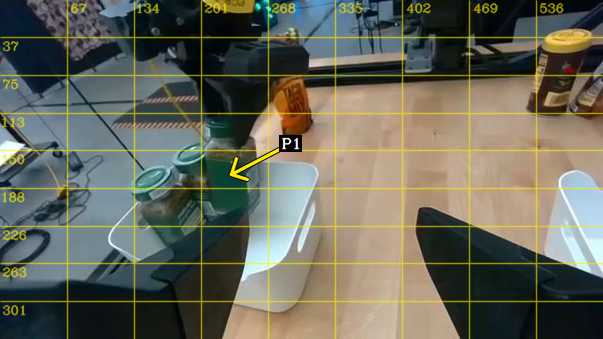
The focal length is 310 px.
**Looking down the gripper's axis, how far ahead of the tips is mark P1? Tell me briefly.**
19.7 cm forward.

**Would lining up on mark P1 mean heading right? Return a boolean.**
false

